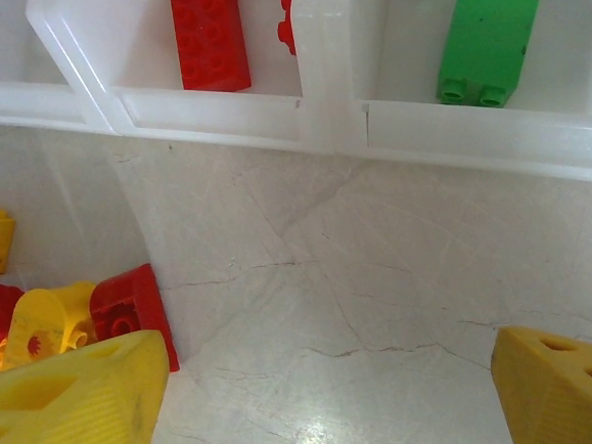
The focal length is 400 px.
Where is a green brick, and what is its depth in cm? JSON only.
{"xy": [489, 34], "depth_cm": 16.2}
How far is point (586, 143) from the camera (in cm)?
14.7
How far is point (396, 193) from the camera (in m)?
0.203
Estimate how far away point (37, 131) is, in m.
0.268
